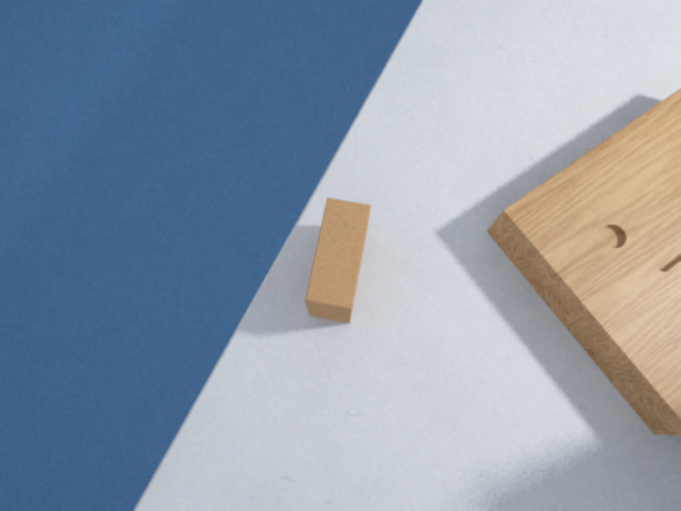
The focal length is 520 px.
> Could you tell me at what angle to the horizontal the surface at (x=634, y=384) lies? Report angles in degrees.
90 degrees
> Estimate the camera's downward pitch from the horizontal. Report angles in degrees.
73 degrees
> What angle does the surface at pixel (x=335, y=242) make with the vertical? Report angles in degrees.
90 degrees
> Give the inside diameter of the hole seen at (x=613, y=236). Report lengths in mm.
17 millimetres
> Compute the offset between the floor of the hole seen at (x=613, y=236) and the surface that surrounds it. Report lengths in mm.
5 millimetres
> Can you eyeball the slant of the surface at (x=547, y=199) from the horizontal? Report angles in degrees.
0 degrees
